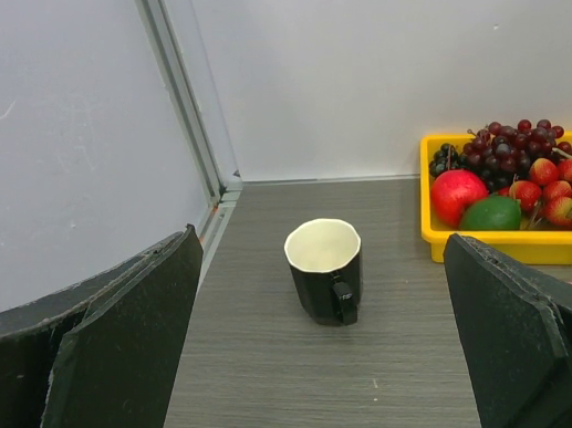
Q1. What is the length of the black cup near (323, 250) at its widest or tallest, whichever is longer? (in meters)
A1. 0.121 meters or so.

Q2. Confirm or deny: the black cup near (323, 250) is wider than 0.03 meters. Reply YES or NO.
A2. YES

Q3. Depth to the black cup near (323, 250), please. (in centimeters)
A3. 51.3 centimeters, roughly.

